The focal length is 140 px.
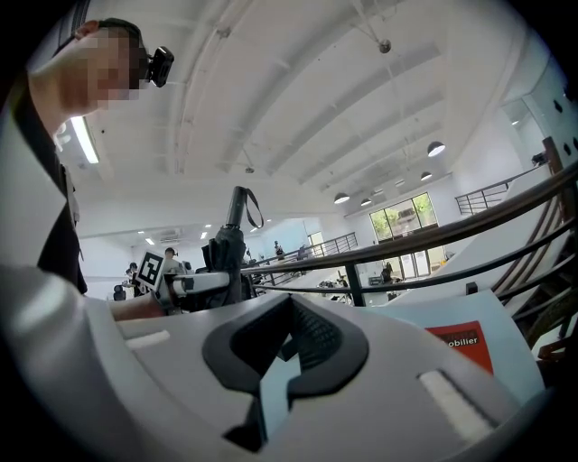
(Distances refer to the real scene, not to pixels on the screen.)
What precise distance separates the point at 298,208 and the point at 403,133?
171.98 inches

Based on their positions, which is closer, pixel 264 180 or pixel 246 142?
pixel 246 142

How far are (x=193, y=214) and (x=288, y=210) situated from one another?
2899 millimetres

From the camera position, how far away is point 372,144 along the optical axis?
141.16 inches

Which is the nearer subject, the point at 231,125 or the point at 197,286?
the point at 197,286

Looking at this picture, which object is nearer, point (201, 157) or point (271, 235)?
point (201, 157)

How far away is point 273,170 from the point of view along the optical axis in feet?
13.541

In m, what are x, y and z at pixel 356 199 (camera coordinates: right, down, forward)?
(3.063, -1.281, 6.043)

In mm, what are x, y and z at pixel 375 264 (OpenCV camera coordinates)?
(3793, 1734, 5502)

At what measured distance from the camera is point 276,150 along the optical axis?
3410mm

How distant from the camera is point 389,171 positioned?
15.736 ft

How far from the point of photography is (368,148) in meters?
3.742

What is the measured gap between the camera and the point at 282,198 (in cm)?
461.6

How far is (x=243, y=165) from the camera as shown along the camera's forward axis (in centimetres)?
327.6

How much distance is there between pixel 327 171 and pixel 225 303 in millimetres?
5223

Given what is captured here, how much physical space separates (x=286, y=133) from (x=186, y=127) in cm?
219.3

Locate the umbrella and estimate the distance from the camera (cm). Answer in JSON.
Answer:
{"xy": [230, 253], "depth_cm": 23.4}

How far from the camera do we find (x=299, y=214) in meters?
5.053
